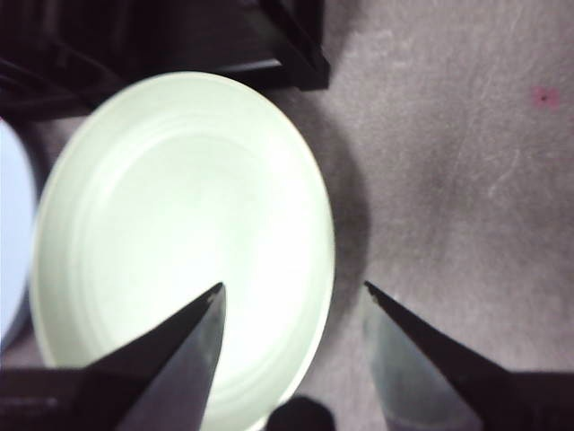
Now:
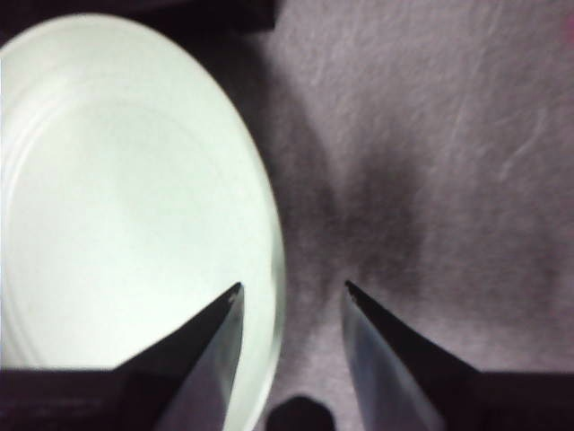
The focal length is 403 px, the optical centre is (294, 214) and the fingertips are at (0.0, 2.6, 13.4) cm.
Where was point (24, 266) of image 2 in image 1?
[104, 264]
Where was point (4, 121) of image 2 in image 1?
[107, 146]
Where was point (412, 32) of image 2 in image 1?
[427, 95]
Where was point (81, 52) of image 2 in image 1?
[183, 98]
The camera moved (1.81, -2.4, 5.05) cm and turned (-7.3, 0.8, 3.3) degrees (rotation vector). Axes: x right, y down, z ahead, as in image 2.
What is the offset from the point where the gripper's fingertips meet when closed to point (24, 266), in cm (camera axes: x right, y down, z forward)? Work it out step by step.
Match in image 1: (104, 264)
Lens distortion: small
With the camera's turn undone = (104, 264) rotated by (7.3, -0.8, -3.3) degrees = (101, 224)
Disparity in x = 101 - 24 = 77 px
Pixels from centre = 101 - 294 = -193 px
Depth = (focal length * move right - pixels from centre * move ahead) / disparity = (403 * 1.81 - (-193) * 5.05) / 77 = (729.43 - (-974.65)) / 77 = 1704.08 / 77 = 22.1 cm
Right of the camera = (x - centre x) * depth / focal length = (24 - 294) * 22.1 / 403 = -14.8 cm
Down from the camera = (y - centre y) * depth / focal length = (266 - 214) * 22.1 / 403 = 2.9 cm
From the fingertips = (right, down, depth) - fingertips = (-14.8, 2.9, 22.1) - (0.0, 2.6, 13.4) = (-14.8, 0.3, 8.7) cm
Between the fingers? no
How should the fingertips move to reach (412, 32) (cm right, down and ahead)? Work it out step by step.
Match in image 1: (427, 95)
Lens distortion: small
With the camera's turn undone = (427, 95) rotated by (7.3, -0.8, -3.3) degrees = (418, 30)
Disparity in x = 418 - 412 = 6 px, too small to triangulate
Estimated depth: about 13.7 cm
Right of the camera = (x - centre x) * depth / focal length = (412 - 294) * 13.7 / 403 = 4.0 cm
Down from the camera = (y - centre y) * depth / focal length = (32 - 214) * 13.7 / 403 = -6.2 cm
From the fingertips = (right, down, depth) - fingertips = (4.0, -6.2, 13.7) - (0.0, 2.6, 13.4) = (4.0, -8.8, 0.3) cm
Between the fingers? no
